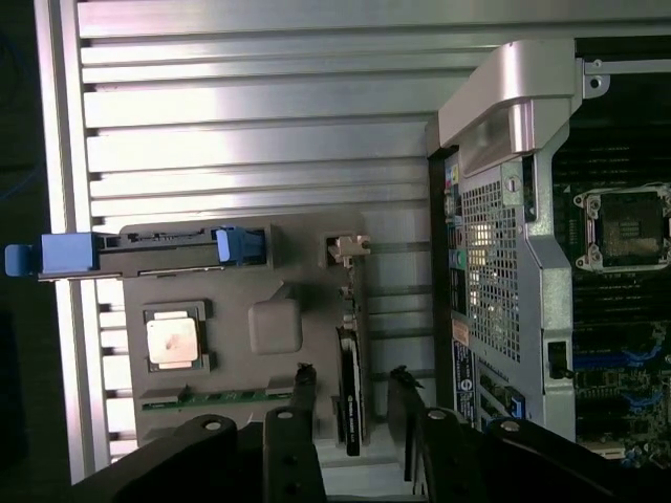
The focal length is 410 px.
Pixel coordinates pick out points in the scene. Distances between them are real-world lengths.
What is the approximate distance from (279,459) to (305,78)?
0.355m

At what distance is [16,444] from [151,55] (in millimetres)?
1336

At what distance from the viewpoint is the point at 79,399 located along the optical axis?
14.77 inches

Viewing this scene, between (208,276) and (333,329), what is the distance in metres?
0.123

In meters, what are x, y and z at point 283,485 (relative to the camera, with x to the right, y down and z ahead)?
(-0.009, 0.042, 0.075)

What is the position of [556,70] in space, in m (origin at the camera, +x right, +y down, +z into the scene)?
(0.114, -0.096, 0.211)

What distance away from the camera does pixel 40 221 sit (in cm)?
116.2

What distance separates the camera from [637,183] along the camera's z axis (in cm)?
36.5

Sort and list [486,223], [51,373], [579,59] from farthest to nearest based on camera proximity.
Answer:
1. [51,373]
2. [486,223]
3. [579,59]

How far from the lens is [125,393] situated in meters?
0.379

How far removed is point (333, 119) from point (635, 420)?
1.279 ft

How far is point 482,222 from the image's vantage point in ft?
0.946

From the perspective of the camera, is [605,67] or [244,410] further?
[244,410]

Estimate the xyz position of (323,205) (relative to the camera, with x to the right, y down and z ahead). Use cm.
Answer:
(-1.0, -4.6, 37.9)

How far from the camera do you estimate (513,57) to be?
0.213 metres

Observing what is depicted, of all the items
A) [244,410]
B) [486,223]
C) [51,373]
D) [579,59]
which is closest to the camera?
[579,59]

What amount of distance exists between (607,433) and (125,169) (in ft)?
1.642

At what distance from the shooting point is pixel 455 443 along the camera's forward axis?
88mm

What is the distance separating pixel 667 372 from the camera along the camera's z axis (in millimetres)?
373

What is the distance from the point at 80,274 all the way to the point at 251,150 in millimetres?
199

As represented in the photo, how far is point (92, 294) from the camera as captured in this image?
0.373 metres

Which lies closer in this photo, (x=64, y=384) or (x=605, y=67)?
(x=605, y=67)
